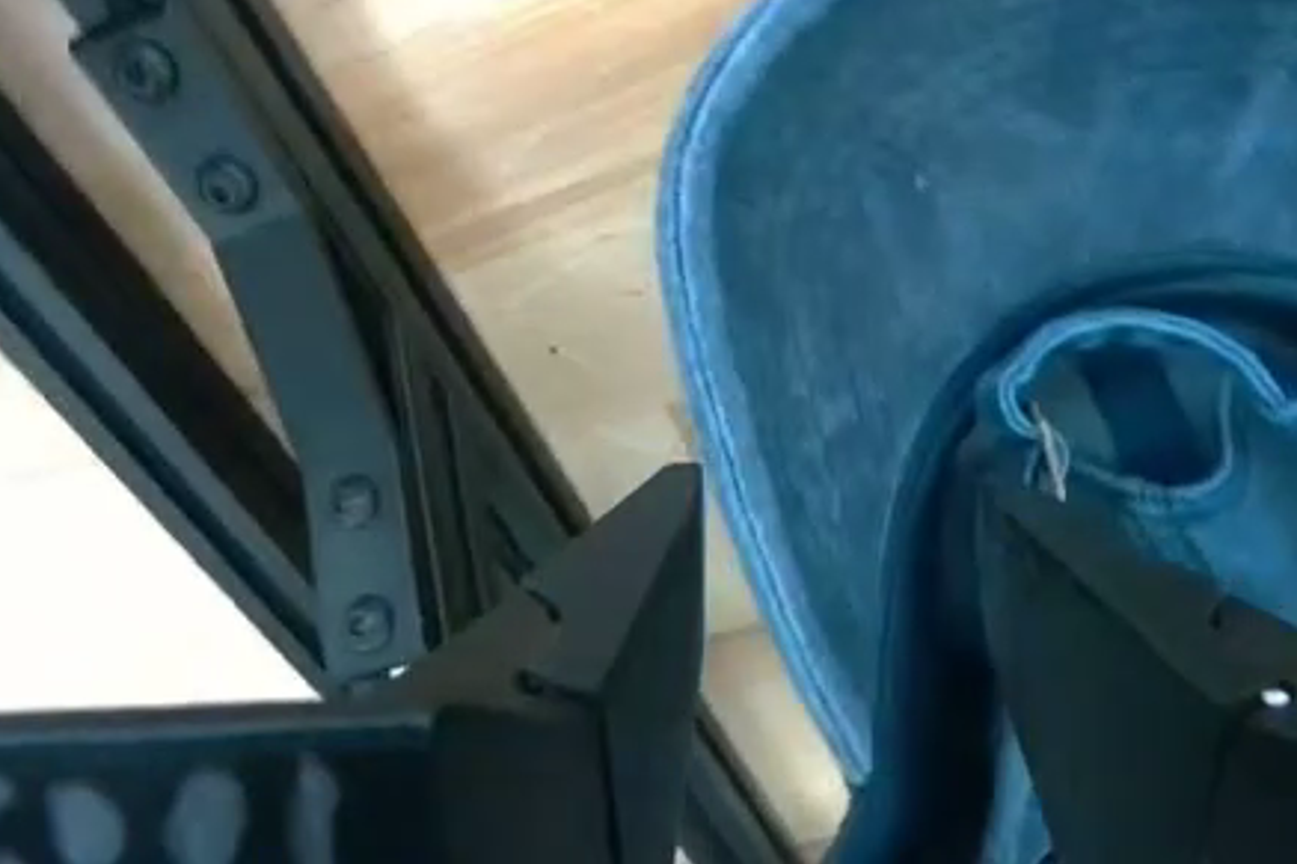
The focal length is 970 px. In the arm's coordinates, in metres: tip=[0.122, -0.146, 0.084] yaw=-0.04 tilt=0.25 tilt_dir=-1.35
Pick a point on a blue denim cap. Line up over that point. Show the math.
Blue denim cap: pixel (1262, 34)
Where the gripper would land: (798, 237)
Offset right in the picture ~ 0.078 m
Offset up in the picture ~ 0.031 m
Picture right, in the arm's axes = (cos(yaw), sin(yaw)) = (cos(-0.04), sin(-0.04)) = (0.999, -0.040)
Picture up, in the arm's axes = (-sin(yaw), cos(yaw)) = (0.040, 0.999)
Move = offset right * picture right + offset up * picture up = 0.078 * (0.999, -0.040) + 0.031 * (0.040, 0.999) = (0.079, 0.028) m
Goal = tip + move = (0.122, -0.146) + (0.079, 0.028) = (0.201, -0.118) m
Distance to move = sqrt(0.079**2 + 0.028**2) = 0.084 m
Lined up before moving (within 0.02 m)? 0.084 >= 0.02, so no
